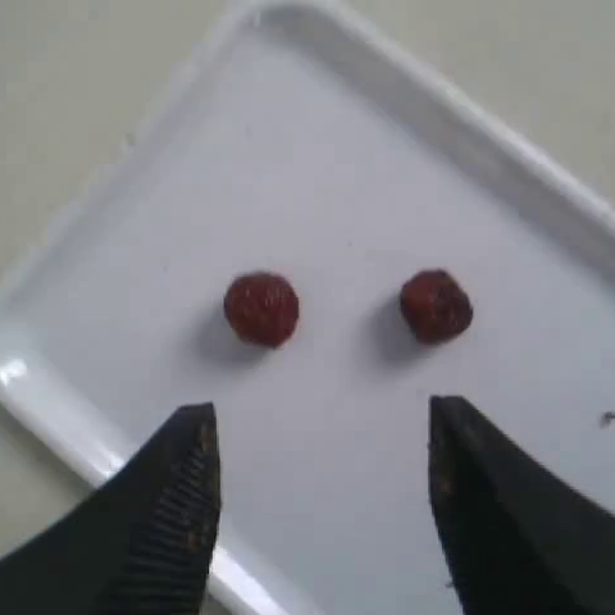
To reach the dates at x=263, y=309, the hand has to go left.
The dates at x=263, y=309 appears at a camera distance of 21.0 cm.
